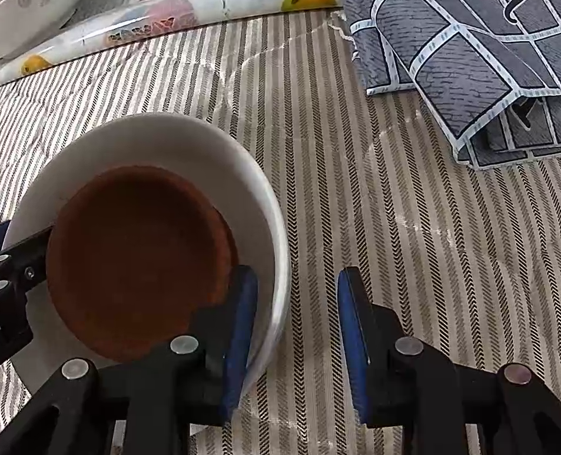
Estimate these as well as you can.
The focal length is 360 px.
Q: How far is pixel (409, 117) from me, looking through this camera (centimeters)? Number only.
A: 19
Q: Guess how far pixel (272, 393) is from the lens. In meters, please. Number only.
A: 0.15
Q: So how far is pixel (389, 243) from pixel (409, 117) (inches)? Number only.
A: 3
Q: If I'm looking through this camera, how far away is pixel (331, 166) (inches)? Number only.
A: 7
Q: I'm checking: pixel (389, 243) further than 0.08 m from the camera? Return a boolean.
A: true
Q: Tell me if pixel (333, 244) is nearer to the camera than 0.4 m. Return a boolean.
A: true
